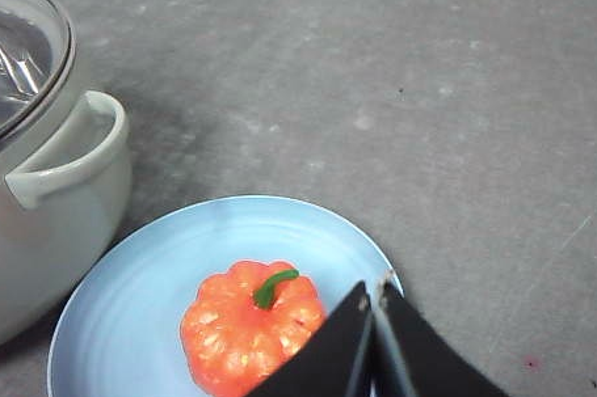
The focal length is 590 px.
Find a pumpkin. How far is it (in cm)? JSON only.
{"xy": [252, 326], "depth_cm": 30.2}
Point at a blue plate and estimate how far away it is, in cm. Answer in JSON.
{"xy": [121, 322], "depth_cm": 36.0}
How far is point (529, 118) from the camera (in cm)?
51.1
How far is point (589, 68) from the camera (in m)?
0.56
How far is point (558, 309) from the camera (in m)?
0.38
